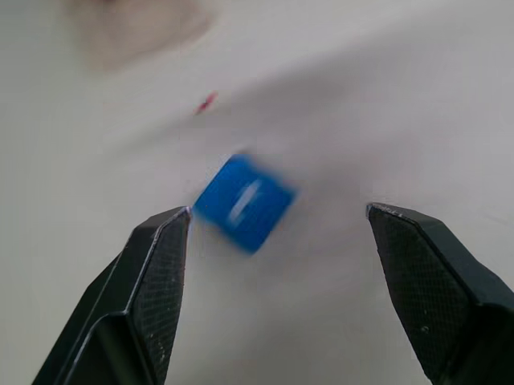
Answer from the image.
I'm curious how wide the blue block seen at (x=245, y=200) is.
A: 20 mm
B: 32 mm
B
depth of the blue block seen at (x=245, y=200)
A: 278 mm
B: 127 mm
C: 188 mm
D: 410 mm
B
